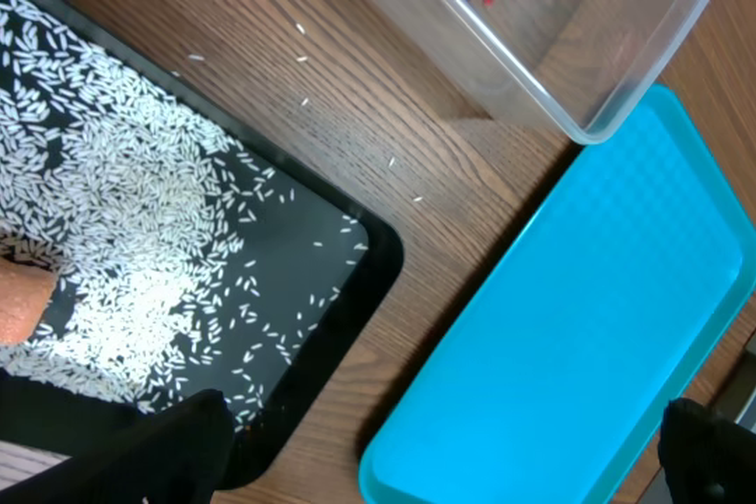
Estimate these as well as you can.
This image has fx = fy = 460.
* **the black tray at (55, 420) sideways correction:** 20 cm to the left
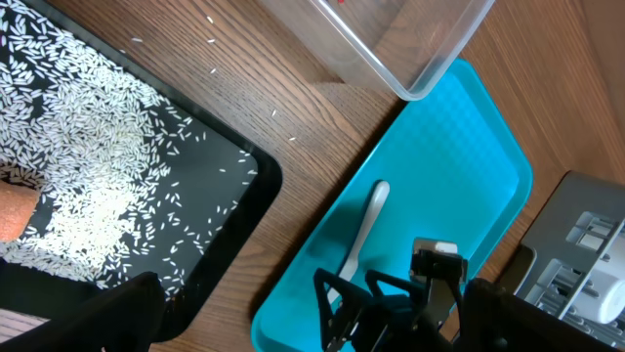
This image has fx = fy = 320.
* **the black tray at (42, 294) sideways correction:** 20 cm to the left
